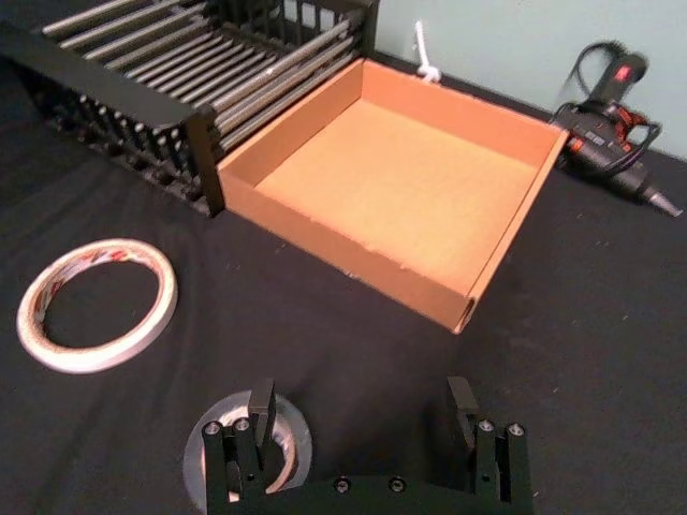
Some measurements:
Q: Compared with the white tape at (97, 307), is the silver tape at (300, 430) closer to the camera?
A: yes
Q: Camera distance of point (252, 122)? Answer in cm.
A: About 31.5 cm from the camera.
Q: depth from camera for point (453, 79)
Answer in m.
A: Estimated at 0.468 m.
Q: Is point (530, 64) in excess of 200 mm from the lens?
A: yes
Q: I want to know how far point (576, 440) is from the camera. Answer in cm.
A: Depth: 22.8 cm.
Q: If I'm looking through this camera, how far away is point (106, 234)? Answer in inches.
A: 12.2 in.
